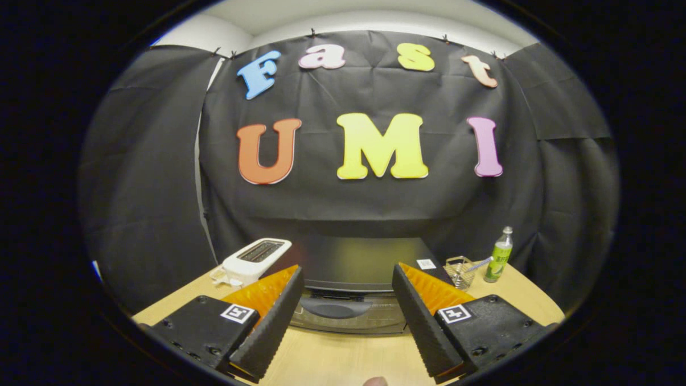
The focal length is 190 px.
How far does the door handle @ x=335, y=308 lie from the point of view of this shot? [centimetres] 21 centimetres
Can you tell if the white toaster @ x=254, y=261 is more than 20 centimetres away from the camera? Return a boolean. true
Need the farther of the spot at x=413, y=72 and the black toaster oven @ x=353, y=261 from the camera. the spot at x=413, y=72
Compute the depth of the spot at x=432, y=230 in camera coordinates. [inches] 25 inches
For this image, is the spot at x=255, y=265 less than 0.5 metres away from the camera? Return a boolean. true
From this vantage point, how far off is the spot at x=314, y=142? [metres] 0.72 metres
